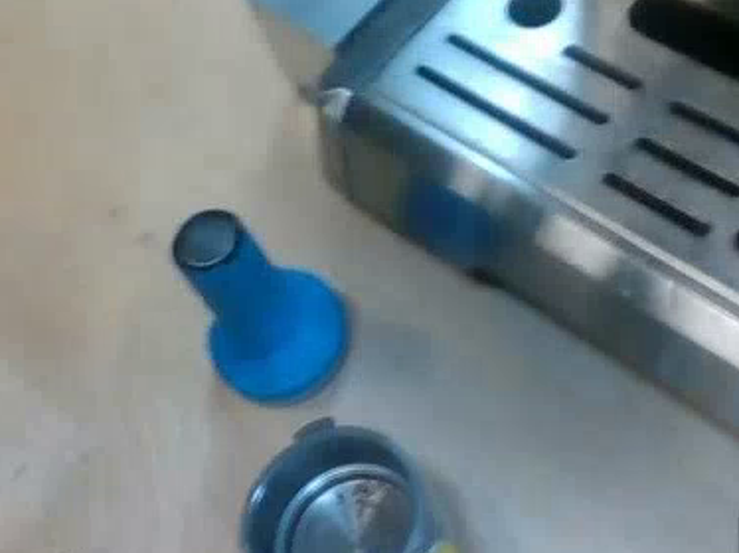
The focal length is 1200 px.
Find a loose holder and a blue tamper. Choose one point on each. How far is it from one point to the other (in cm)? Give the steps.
Loose holder: pixel (330, 526), depth ≈ 37.4 cm
Blue tamper: pixel (259, 318), depth ≈ 39.2 cm
Offset in the image plane ≈ 6.9 cm
Depth offset = 39.2 − 37.4 = 1.8 cm
Distance = √(offset in the image plane² + depth offset²) = √(6.9² + 1.8²) = 7.1 cm
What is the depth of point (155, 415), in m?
0.438
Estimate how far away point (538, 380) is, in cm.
40.0
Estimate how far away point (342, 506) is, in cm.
37.5
